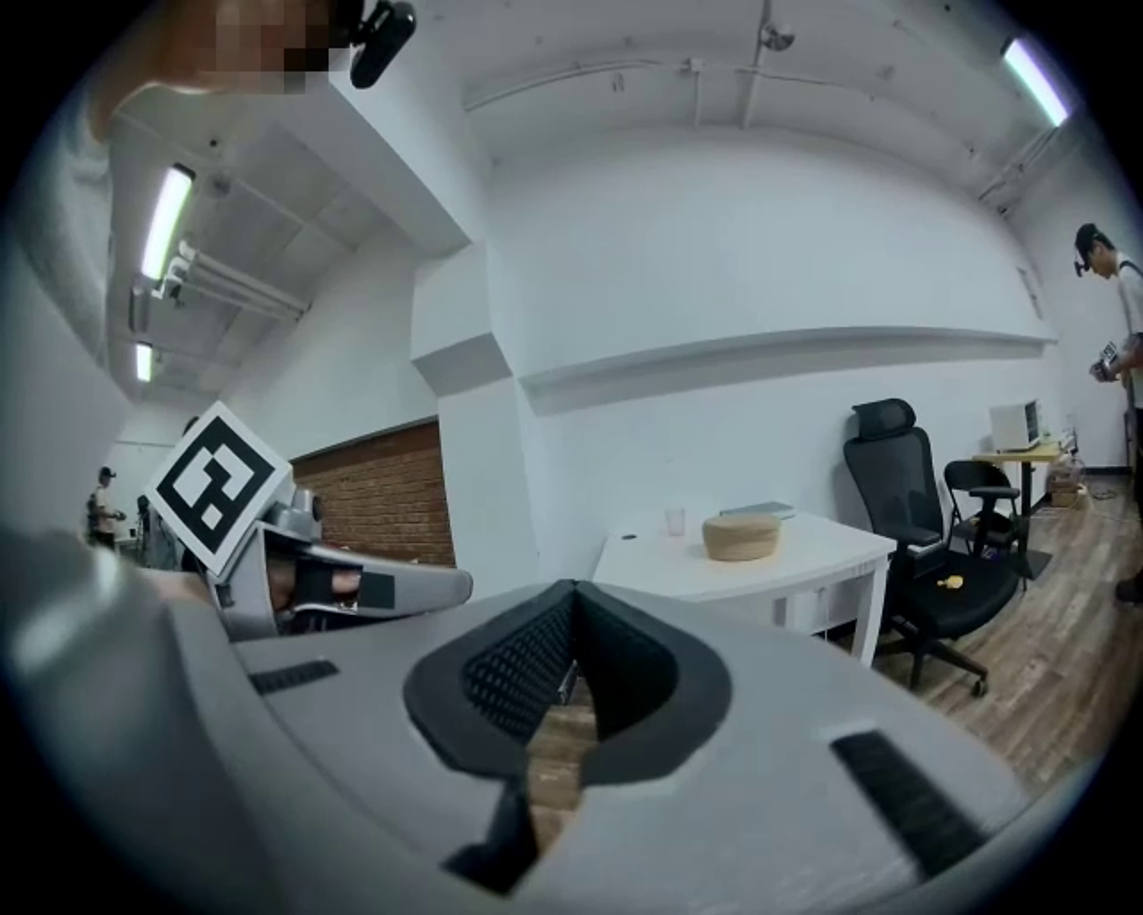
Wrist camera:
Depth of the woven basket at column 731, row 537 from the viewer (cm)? About 63.7 cm.
